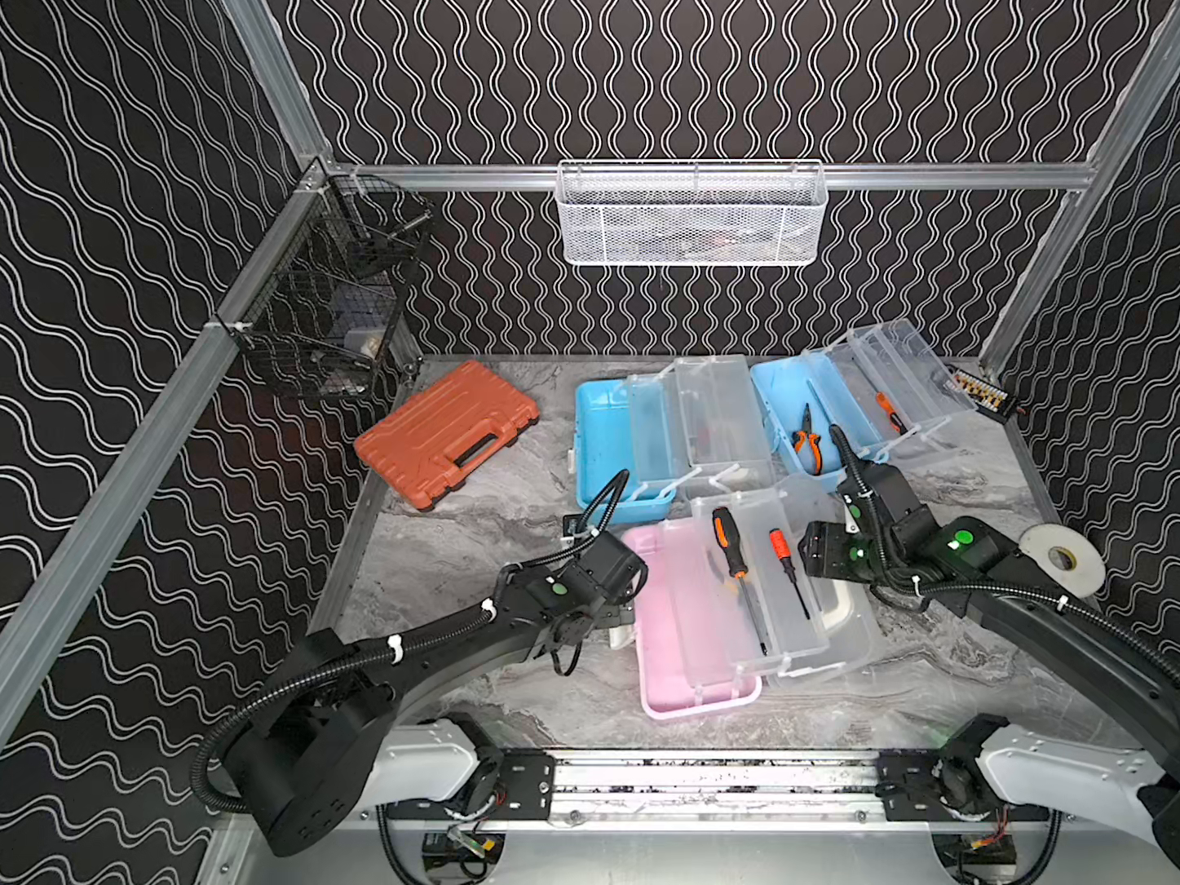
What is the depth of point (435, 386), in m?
1.120
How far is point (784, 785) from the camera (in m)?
0.773
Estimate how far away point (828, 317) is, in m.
1.193
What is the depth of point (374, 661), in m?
0.454
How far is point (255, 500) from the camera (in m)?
0.806
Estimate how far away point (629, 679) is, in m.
0.843
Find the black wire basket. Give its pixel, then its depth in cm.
(333, 293), 96.8 cm
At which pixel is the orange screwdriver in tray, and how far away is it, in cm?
(881, 399), 103.5 cm
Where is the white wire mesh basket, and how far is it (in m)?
(665, 205), 0.608 m
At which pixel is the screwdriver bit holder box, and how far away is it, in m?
(991, 398), 1.136 m
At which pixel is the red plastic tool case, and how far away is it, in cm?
(427, 447), 102.8 cm
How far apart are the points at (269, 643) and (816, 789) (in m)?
0.757
